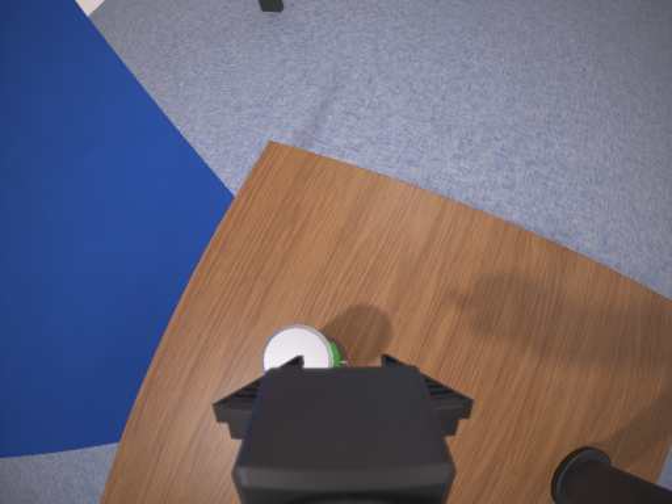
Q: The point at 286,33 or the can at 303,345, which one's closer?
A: can at 303,345
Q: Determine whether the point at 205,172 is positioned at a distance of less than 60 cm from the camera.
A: no
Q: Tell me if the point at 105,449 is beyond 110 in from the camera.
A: no
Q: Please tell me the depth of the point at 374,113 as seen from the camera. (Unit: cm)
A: 143.7
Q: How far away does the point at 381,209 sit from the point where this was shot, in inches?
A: 17.7
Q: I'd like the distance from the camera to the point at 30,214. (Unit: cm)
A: 40.2
